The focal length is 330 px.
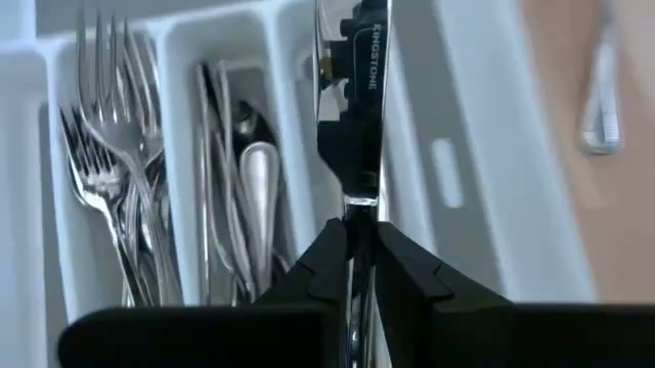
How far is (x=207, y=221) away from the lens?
0.18m

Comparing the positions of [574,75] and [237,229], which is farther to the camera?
[574,75]

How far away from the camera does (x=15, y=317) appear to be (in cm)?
19.0

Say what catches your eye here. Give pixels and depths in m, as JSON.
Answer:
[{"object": "blade", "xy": [357, 83], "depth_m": 0.091}, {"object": "table knife", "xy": [356, 112], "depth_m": 0.092}]

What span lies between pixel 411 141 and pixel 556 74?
0.11 metres

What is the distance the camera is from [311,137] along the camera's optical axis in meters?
0.20

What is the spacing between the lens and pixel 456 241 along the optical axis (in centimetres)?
19.6

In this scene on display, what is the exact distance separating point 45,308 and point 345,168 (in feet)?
0.72

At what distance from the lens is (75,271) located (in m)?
0.17

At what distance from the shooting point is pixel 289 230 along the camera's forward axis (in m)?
0.18

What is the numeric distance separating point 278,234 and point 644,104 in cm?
23.9

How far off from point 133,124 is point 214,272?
91mm

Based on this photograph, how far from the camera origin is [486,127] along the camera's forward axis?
0.19 metres

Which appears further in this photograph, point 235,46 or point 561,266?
point 235,46

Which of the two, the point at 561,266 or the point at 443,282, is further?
the point at 561,266

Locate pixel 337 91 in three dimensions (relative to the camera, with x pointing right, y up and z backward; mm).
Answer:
(3, 26, -92)

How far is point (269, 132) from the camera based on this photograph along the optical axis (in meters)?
0.19

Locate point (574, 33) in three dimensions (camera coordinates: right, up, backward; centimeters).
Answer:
(16.3, 9.9, -21.5)
